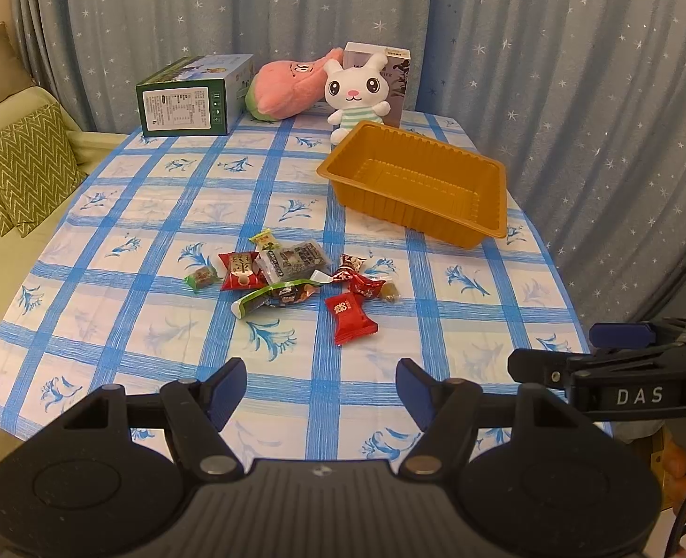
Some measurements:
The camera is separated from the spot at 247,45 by 83.7 centimetres.
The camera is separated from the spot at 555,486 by 4.8 centimetres.
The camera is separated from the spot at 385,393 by 33.5 centimetres.
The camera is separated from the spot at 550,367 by 15.2 centimetres.
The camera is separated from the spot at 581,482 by 4.7 centimetres.
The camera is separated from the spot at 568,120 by 72.1 centimetres.
